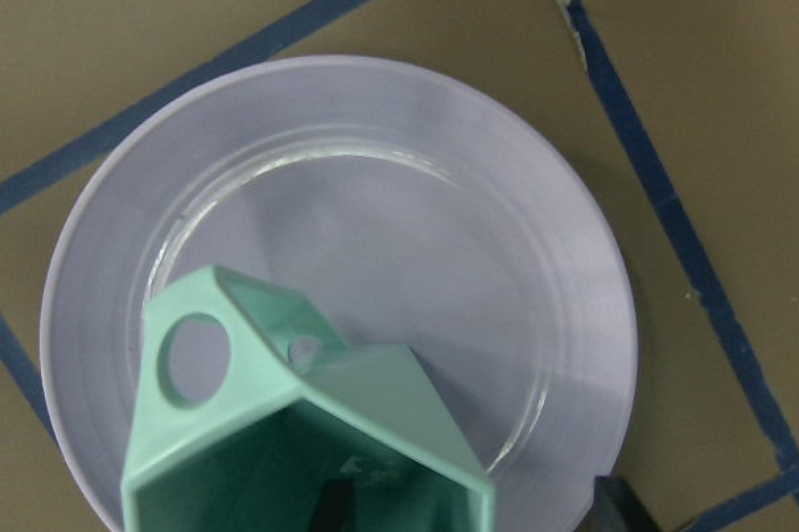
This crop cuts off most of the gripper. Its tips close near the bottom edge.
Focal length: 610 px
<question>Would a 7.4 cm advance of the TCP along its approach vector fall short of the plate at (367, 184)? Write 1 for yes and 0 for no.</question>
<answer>1</answer>
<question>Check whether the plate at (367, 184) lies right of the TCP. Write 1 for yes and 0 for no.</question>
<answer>0</answer>
